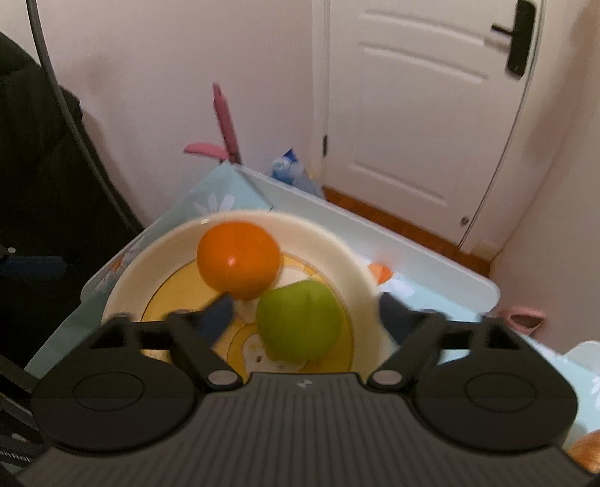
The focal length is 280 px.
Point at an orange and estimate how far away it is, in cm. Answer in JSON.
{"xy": [238, 259], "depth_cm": 17.3}
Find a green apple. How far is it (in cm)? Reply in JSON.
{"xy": [299, 318], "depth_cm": 13.9}
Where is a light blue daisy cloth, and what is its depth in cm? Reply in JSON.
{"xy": [224, 190], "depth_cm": 24.3}
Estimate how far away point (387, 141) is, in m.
1.077
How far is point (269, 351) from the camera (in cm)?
16.7
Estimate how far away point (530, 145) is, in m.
0.698
